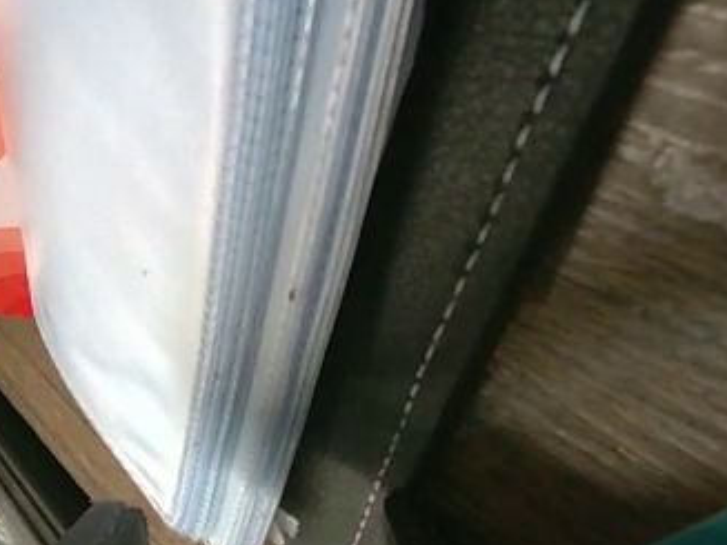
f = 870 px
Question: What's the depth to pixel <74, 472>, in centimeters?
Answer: 23.0 cm

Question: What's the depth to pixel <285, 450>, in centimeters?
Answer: 9.3 cm

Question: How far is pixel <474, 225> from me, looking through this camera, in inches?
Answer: 2.6 in

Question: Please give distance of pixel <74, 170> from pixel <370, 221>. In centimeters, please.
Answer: 3.9 cm

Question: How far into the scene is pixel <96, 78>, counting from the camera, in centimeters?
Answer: 7.8 cm

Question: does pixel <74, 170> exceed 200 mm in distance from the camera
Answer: nope

